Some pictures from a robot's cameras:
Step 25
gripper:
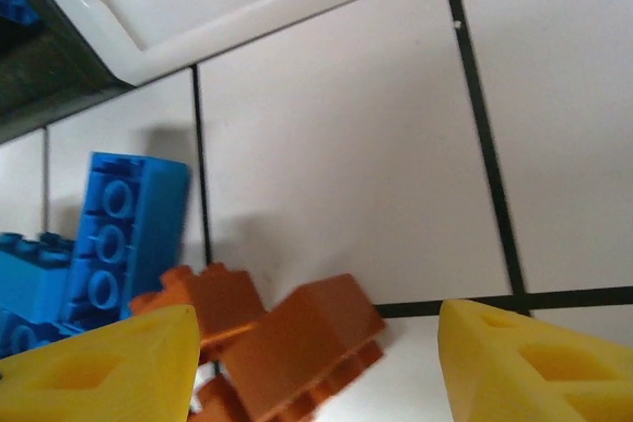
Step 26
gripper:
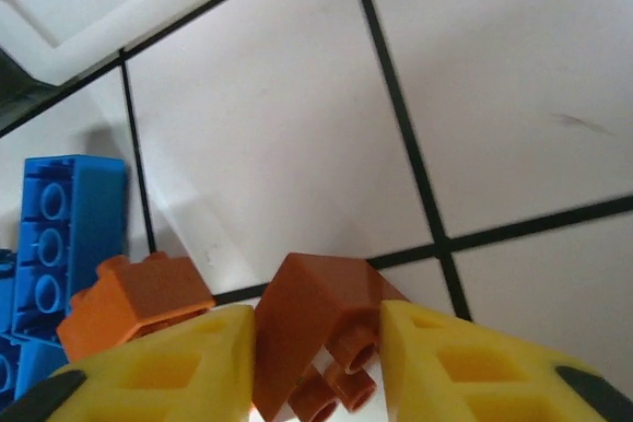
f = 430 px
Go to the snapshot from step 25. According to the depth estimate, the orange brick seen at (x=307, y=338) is 10.0 centimeters from the camera.
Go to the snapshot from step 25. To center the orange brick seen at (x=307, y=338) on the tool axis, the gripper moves 0.2 centimeters left and 0.8 centimeters down.
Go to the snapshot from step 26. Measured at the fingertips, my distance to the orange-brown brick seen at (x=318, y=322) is 0.6 centimeters.
